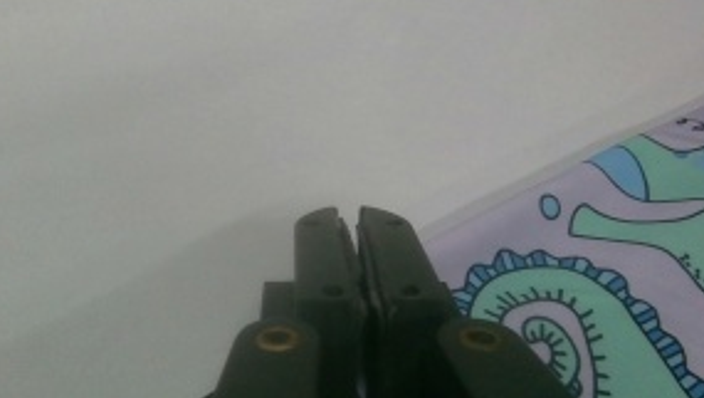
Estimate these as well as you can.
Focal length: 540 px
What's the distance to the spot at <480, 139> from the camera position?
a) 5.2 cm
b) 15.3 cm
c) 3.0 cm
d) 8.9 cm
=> b
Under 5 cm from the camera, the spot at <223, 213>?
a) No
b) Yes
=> a
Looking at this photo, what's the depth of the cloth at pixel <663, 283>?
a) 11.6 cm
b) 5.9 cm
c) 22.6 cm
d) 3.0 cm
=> a
